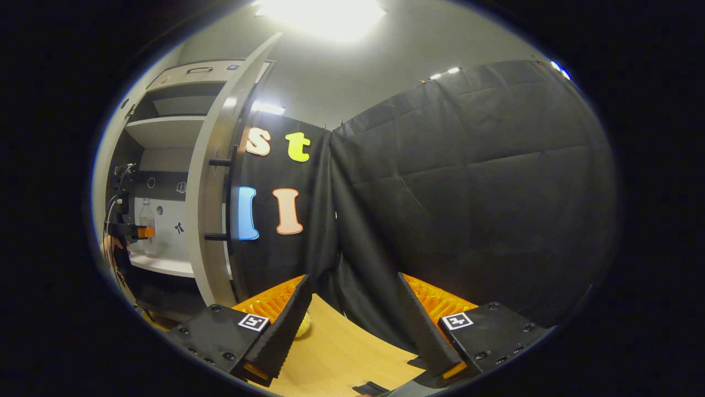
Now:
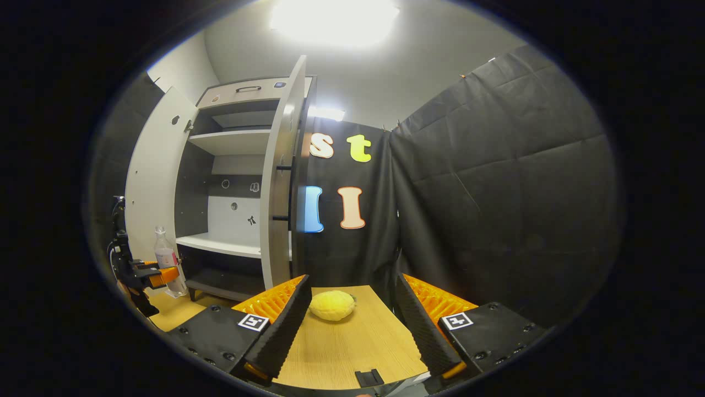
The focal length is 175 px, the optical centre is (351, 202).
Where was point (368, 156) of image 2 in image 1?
[306, 156]
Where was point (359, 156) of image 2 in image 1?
[297, 155]
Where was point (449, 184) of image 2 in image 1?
[393, 187]
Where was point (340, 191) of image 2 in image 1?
[275, 192]
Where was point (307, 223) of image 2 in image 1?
[242, 229]
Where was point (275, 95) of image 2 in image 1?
[222, 78]
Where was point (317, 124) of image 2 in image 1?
[257, 117]
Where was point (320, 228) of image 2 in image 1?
[256, 235]
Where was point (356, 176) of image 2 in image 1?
[293, 177]
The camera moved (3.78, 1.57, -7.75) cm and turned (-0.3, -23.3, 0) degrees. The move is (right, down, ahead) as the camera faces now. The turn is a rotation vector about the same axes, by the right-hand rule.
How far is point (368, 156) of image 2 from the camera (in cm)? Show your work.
Match in image 1: (306, 156)
Lens distortion: too large to triangulate
Estimated depth: about 127.1 cm
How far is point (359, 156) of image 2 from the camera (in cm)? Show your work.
Match in image 1: (297, 155)
Lens distortion: too large to triangulate
Estimated depth: about 124.2 cm
